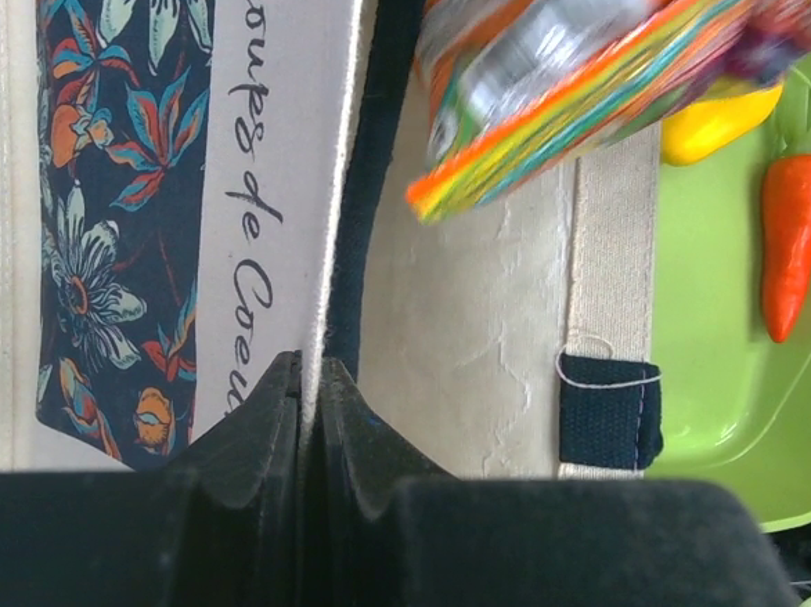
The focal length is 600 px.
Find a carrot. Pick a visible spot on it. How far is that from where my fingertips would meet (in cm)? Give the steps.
Where the fingertips would meet: at (310, 369), depth ≈ 14.9 cm
Carrot: at (802, 173), depth ≈ 43.3 cm
Forward = object depth - fingertip depth = 43.3 - 14.9 = 28.4 cm
Right of the fingertips ≈ 35.6 cm
Down from the fingertips ≈ -10.9 cm
Distance = √(forward² + right² + down²) = √(28.4² + 35.6² + (-10.9)²) = 46.8 cm
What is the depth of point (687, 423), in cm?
47.8
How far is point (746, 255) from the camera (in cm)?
46.9
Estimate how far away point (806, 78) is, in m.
0.440
